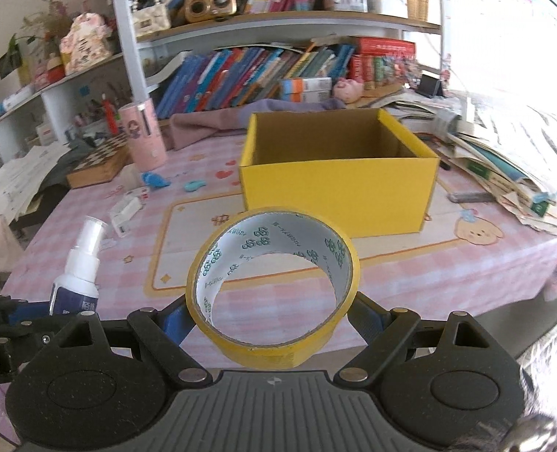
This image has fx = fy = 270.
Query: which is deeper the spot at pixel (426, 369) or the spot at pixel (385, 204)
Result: the spot at pixel (385, 204)
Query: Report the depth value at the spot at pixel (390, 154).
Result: approximately 42.9 cm
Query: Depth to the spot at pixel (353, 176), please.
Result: approximately 29.3 cm
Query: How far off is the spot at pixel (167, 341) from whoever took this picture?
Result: approximately 7.1 cm
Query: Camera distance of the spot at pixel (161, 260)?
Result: approximately 35.8 cm
